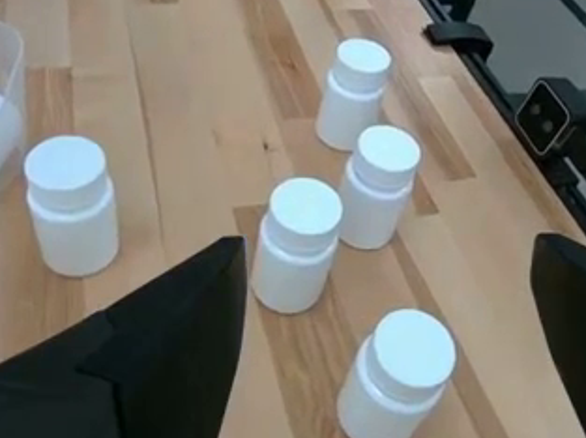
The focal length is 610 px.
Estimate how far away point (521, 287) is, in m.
0.374
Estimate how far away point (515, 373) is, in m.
0.332
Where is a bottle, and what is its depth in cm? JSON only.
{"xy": [296, 233], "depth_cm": 28.5}
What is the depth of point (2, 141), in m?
0.335
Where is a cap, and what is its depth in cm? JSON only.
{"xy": [409, 350], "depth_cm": 25.1}
